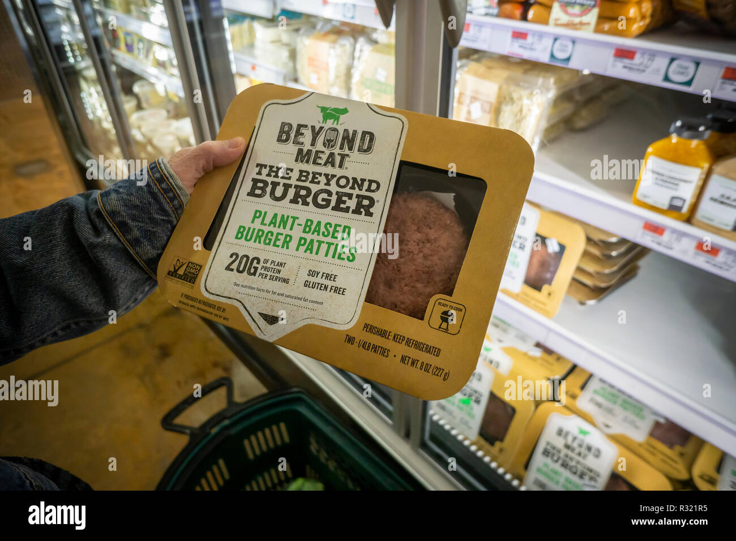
### camera distance: the beyond burger package seen at 352,234 less than the green shopping basket? Yes or no?
Yes.

### Any idea how far the raw burger patty seen at 419,255 is from the shirt cuff seen at 174,180? Answer in cm.
About 21.2 cm.

### the depth at the point at 92,274? Answer in cm.
About 44.8 cm.

### What's nearer the camera in this picture, the point at 573,204 or the point at 107,459?
The point at 573,204.

### Along the viewing direction, how far away is the shirt cuff? Answer in cm.
About 42.0 cm.

### how far between the beyond burger package seen at 352,234 and the green shopping basket seen at 274,448
Answer in cm.
About 42.2 cm.

### Estimate the camera's range to the raw burger patty seen at 419,255. Answer in cm.
About 36.8 cm.

### camera to the point at 533,269 distance pls
Answer in cm.
About 58.0 cm.

